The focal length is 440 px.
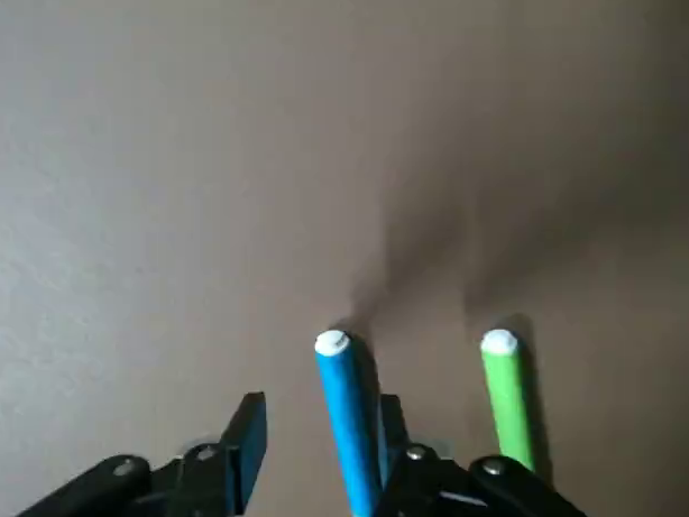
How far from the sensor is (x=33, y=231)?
176 mm

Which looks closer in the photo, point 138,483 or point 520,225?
point 138,483

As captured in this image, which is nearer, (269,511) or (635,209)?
(635,209)

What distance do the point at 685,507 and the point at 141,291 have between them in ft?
0.980

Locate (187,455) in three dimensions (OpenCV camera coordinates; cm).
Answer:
(-3.8, 4.9, 10.6)

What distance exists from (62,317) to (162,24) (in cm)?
12.8

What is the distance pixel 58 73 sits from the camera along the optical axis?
159mm

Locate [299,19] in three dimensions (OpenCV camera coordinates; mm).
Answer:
(-16, -86, 155)

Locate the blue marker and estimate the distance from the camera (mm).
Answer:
[345,412], 194 mm

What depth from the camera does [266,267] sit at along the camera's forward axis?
18.3 cm

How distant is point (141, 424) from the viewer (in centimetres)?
20.6

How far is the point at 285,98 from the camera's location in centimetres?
16.3

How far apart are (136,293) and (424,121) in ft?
0.456

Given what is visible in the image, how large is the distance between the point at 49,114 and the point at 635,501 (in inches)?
13.03

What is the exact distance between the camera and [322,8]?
154 mm

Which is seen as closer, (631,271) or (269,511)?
(631,271)

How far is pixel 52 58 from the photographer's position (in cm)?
15.7

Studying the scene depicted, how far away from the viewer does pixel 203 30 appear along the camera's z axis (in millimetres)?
155
